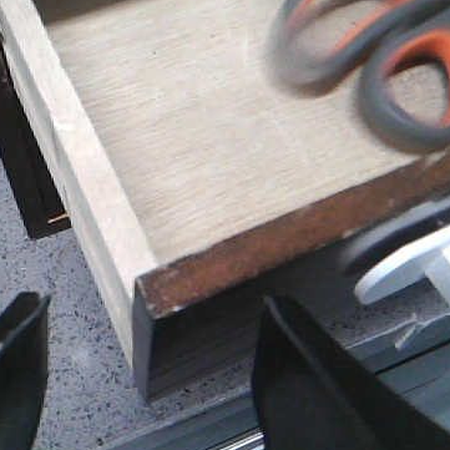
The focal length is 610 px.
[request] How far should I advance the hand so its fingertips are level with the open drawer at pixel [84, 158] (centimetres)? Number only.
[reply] 5
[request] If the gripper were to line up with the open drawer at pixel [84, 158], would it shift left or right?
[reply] left
